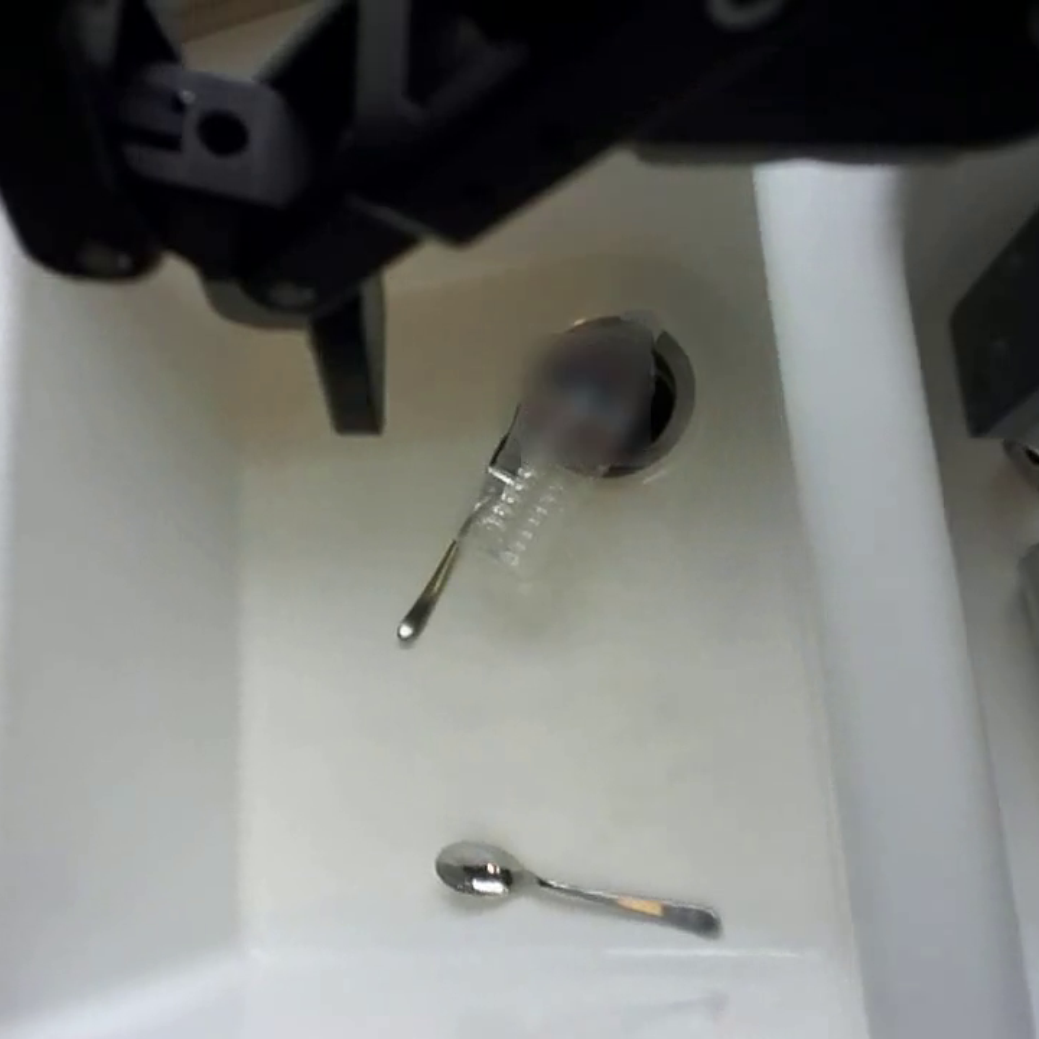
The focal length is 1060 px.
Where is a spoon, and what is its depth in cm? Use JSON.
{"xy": [481, 870], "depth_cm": 33.6}
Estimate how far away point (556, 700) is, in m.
0.338
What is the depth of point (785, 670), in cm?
31.6
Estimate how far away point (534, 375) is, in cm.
35.7
